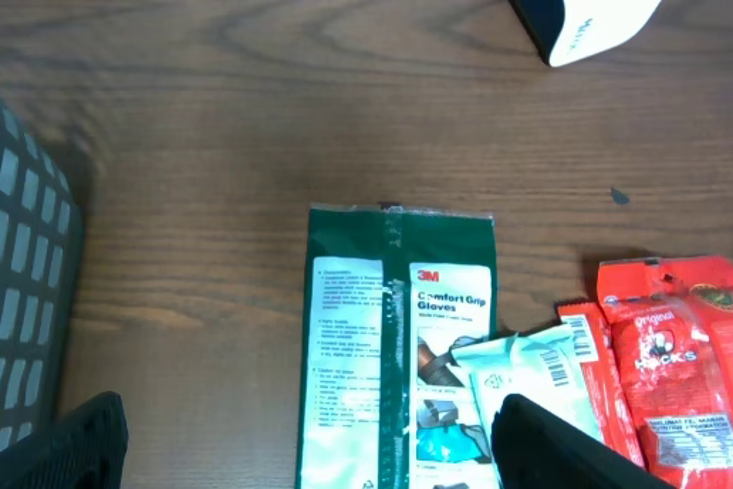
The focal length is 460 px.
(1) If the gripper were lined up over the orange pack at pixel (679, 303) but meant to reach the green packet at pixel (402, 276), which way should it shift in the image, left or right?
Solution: left
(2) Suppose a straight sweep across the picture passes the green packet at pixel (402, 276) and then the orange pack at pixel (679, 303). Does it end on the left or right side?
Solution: right
